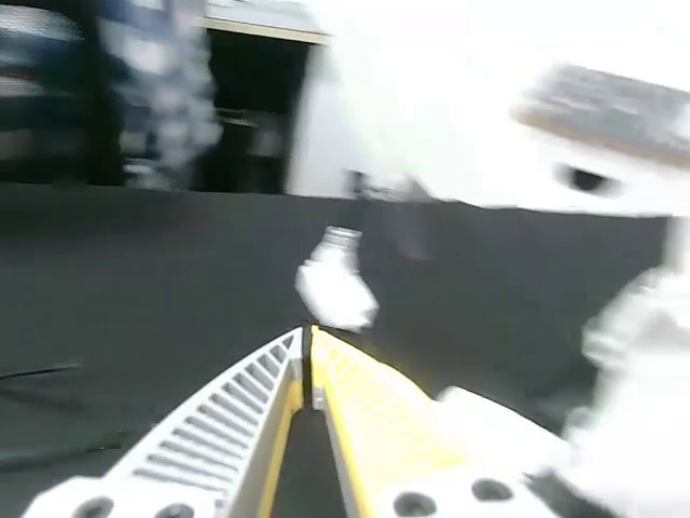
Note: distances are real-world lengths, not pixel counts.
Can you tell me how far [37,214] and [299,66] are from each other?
130.4 centimetres

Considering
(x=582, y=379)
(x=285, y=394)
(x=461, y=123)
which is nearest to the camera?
(x=285, y=394)

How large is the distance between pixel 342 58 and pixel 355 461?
175.0cm

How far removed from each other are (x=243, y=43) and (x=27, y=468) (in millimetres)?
1418

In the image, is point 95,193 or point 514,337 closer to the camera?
point 514,337

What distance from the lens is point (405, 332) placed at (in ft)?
1.098

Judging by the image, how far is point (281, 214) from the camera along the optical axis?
44.0 centimetres

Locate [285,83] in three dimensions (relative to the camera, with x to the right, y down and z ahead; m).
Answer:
(-0.152, -0.540, 1.559)

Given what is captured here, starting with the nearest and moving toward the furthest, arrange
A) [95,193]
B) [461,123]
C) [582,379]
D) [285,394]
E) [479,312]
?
[285,394] → [582,379] → [479,312] → [95,193] → [461,123]

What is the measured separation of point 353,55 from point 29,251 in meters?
1.505

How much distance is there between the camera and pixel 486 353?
13.08 inches

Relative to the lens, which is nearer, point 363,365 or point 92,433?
point 363,365

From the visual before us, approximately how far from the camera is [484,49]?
3.777ft

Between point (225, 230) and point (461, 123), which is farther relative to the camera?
point (461, 123)

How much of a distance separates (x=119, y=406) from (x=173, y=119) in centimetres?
40.8

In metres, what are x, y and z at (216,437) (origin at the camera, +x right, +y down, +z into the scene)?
(-0.021, 0.033, 0.088)

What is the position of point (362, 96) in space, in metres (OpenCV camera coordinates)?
(0.101, -0.535, 1.670)

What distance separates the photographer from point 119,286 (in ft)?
1.060

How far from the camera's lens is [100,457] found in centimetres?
22.5

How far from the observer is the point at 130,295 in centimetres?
31.8

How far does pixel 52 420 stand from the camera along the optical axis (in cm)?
23.6

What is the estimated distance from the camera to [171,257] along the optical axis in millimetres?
359

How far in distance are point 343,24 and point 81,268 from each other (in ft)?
4.889
